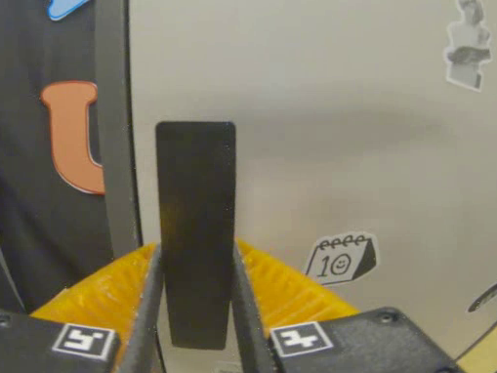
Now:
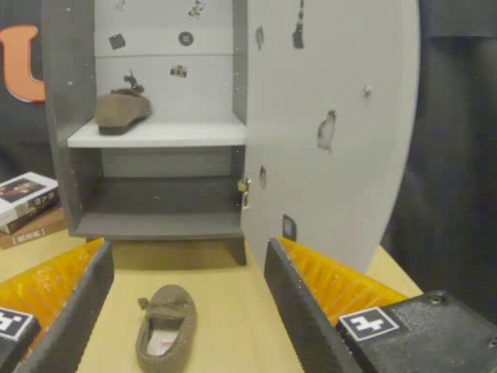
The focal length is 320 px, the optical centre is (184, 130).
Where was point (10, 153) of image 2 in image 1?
[64, 253]
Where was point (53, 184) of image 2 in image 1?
hidden
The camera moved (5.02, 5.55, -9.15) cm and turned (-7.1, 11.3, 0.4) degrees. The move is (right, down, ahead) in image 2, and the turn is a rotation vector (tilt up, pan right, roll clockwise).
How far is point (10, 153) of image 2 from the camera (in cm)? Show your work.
In image 1: (64, 253)
Lens distortion: too large to triangulate
Estimated depth ≈ 29.6 cm
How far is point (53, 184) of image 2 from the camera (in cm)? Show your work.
In image 1: hidden, so can't triangulate
Estimated depth ≈ 23.0 cm
